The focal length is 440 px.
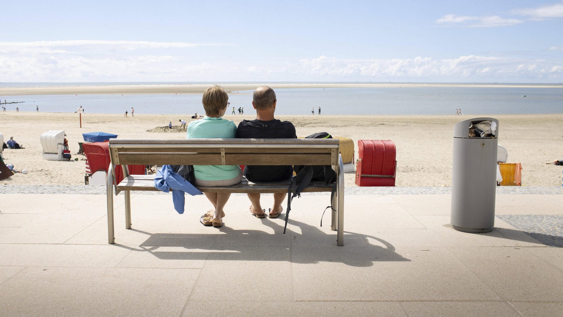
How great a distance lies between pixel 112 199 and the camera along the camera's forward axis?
12.8 feet

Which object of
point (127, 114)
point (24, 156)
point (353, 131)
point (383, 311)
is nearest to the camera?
point (383, 311)

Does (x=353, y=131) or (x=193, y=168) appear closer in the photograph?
(x=193, y=168)

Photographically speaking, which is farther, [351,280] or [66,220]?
[66,220]

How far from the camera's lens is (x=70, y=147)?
63.4 ft

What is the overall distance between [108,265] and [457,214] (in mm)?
3193

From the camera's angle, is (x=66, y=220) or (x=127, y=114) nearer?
(x=66, y=220)

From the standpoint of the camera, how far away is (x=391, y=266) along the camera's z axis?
3.49 m

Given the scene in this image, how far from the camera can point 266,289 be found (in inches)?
121

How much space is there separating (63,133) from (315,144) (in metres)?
14.8

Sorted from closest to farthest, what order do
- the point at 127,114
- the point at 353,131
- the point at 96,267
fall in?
the point at 96,267 → the point at 353,131 → the point at 127,114

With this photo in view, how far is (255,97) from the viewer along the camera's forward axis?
4094 millimetres

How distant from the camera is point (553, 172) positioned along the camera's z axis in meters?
13.0

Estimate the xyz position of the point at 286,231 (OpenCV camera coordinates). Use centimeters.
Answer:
(5, 72, 439)

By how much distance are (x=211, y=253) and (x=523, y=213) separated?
3.54m

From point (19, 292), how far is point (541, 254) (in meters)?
4.03

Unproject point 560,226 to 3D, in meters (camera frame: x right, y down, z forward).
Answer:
(2.82, 0.69, 4.50)

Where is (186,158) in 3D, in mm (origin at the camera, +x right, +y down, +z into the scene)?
(-829, 1, 3863)

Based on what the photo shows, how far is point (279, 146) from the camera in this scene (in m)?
3.75

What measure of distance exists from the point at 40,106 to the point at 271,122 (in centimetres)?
6968

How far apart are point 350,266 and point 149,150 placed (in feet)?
6.40

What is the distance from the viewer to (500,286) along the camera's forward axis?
3.13 metres

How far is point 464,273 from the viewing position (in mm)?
3338
